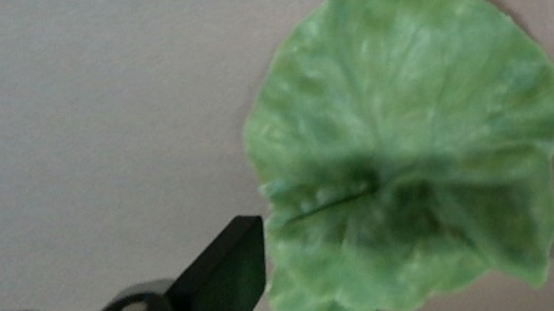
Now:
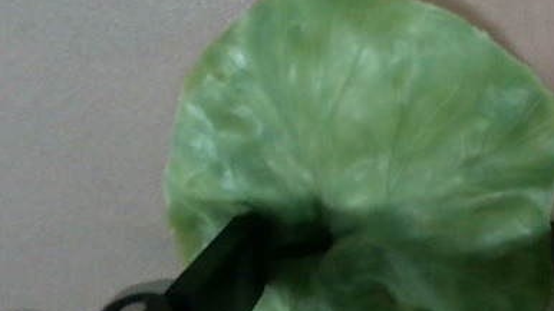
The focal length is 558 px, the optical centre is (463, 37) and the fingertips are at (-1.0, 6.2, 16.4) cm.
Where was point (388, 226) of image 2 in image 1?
[432, 163]
